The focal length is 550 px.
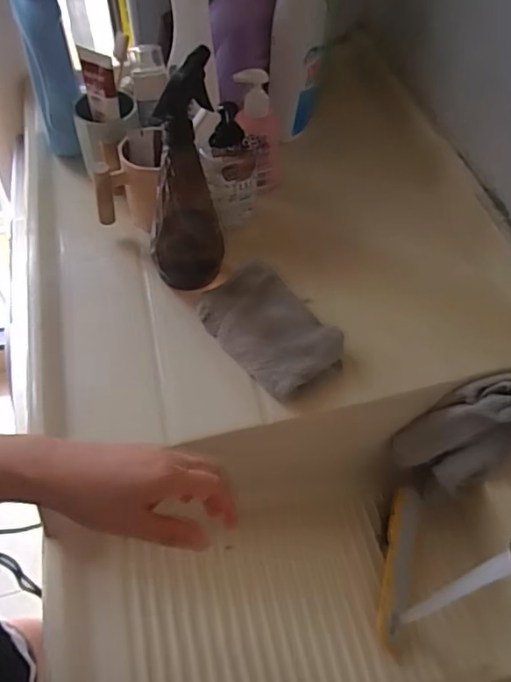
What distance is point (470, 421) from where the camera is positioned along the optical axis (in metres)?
0.591

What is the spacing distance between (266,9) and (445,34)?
42.0cm

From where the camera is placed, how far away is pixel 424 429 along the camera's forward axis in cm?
60.9

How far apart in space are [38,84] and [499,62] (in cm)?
77.5

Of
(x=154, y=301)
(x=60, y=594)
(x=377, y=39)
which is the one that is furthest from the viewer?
(x=377, y=39)

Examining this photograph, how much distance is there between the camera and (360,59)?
97.3 centimetres

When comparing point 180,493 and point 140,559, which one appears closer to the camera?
point 180,493

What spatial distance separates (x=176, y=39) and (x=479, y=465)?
0.632 m

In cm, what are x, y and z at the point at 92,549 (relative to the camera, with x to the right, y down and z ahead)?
(-15.0, 19.0, 53.5)

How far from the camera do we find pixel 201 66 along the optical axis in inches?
19.22

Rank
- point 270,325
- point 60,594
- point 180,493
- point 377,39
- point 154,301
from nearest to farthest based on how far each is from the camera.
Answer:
point 180,493
point 60,594
point 270,325
point 154,301
point 377,39

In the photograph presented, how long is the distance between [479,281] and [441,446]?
0.627ft

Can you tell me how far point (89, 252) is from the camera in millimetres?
813

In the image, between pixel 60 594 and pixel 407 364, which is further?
pixel 407 364

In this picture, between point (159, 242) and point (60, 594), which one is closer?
point (60, 594)

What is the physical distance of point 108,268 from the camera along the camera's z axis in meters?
0.799

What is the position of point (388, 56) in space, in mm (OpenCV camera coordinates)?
(246, -527, 977)

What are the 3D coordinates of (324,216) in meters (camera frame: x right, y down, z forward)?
(0.089, -0.162, 0.702)

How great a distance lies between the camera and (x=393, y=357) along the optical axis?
64.6cm

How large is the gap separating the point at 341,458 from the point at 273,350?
150 mm

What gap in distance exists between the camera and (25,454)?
0.389m

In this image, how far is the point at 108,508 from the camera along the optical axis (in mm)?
397

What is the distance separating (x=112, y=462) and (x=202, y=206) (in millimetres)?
328
